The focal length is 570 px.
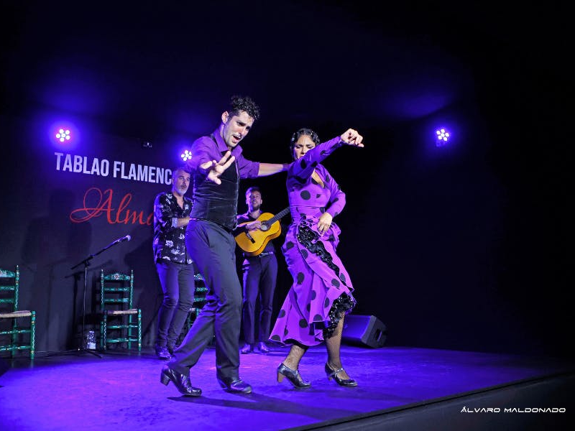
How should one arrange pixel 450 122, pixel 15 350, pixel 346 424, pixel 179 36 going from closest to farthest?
pixel 346 424 → pixel 179 36 → pixel 15 350 → pixel 450 122

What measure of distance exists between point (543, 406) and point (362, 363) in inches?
59.1

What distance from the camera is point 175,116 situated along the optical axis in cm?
679

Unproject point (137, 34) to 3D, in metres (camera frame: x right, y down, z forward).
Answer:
(-1.25, -1.51, 4.70)

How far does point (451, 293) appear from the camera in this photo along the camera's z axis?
660 cm

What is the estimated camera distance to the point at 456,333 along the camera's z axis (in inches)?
255

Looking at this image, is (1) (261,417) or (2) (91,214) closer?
(1) (261,417)

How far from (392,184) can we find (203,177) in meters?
4.41

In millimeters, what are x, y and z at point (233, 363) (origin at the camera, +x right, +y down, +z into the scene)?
(-315, 862, 3287)

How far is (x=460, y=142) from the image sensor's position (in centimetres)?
665

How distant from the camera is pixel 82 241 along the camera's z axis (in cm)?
669

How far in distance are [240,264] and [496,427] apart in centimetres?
521

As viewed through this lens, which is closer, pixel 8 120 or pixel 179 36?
pixel 179 36

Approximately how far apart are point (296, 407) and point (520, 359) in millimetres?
3336

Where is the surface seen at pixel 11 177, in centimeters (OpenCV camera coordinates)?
(-303, -42, 616)

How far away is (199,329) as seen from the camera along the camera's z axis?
10.5 feet

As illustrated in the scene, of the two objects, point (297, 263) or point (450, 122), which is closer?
point (297, 263)

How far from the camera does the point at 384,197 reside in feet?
24.2

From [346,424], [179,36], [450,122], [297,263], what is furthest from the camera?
[450,122]

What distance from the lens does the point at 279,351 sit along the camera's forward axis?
237 inches

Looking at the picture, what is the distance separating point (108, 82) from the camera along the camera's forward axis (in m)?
5.71

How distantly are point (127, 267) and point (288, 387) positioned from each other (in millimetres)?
4047

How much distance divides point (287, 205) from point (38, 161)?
3.37 m
